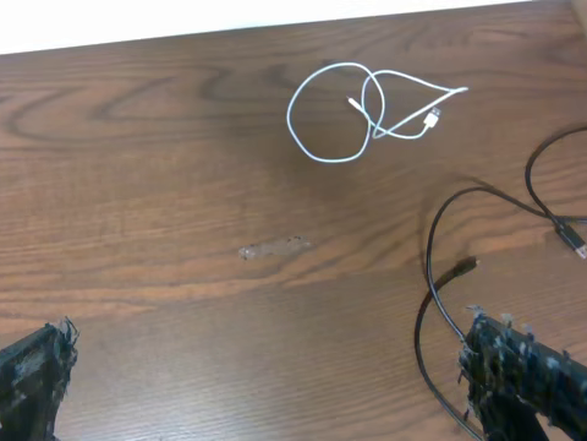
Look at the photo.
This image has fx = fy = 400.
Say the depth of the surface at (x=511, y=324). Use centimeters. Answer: 47.2 centimeters
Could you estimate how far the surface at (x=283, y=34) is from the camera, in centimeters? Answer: 54.1 centimeters
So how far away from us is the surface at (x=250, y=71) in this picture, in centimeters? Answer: 51.8 centimeters
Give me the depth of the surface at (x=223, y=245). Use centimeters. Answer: 44.9 centimeters
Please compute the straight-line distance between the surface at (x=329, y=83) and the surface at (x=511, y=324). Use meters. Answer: 0.361 meters
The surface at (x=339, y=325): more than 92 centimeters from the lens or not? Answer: no
